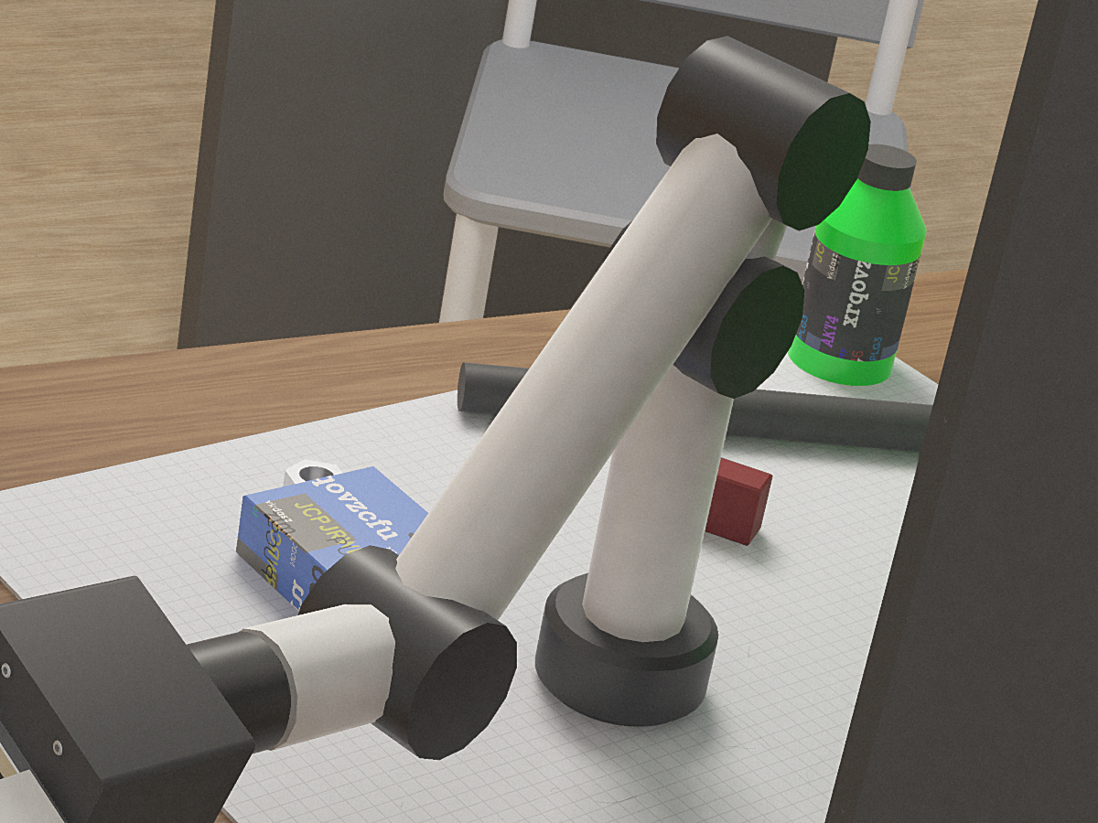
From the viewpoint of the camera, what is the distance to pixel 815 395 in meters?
1.399

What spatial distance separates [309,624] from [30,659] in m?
0.119

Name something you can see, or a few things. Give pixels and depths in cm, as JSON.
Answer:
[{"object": "bottle", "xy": [862, 275], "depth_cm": 144.2}]

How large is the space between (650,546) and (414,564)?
5.82 inches

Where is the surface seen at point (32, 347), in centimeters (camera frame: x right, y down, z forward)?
(-57.4, -7.1, 307.1)

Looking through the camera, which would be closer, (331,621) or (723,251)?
(331,621)

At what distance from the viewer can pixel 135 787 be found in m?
0.881

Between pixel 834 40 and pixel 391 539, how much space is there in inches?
82.46

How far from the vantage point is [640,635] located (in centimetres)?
115.1

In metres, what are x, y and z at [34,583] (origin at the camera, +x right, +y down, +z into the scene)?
(-0.220, 0.074, 1.180)

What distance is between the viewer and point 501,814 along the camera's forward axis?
1.090 m

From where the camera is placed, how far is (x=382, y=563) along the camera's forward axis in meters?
1.021

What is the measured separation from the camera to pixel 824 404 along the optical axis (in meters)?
1.395

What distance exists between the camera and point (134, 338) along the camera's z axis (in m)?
3.129

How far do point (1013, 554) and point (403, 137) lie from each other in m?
2.289

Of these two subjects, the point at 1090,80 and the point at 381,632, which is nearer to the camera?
the point at 1090,80

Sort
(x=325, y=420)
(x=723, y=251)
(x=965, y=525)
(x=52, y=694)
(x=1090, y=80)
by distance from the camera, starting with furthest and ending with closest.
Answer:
(x=325, y=420) > (x=723, y=251) > (x=52, y=694) > (x=965, y=525) > (x=1090, y=80)

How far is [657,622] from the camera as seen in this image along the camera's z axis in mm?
1149
